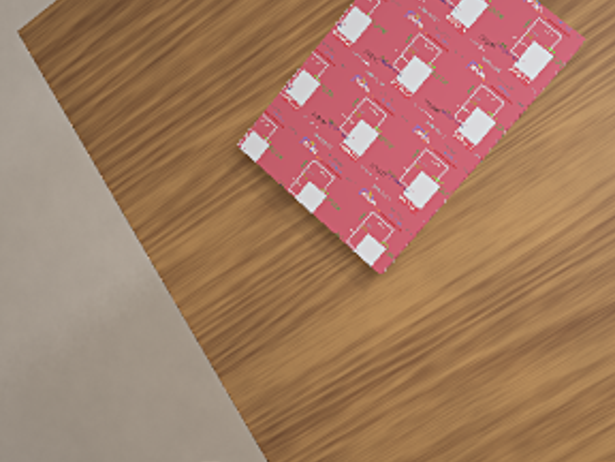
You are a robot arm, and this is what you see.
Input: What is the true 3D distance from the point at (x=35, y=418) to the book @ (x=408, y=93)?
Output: The vector from the point at (x=35, y=418) to the book @ (x=408, y=93) has a length of 1.366 m.
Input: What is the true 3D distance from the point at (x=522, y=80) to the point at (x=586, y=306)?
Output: The vector from the point at (x=522, y=80) to the point at (x=586, y=306) has a length of 0.177 m.
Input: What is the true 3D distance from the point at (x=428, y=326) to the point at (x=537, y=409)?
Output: The vector from the point at (x=428, y=326) to the point at (x=537, y=409) has a length of 0.104 m.
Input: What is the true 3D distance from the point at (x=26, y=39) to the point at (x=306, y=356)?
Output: The vector from the point at (x=26, y=39) to the point at (x=306, y=356) has a length of 0.380 m.
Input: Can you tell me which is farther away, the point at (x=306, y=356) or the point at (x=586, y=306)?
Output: Of the point at (x=306, y=356) and the point at (x=586, y=306), the more distant from the viewpoint is the point at (x=306, y=356).
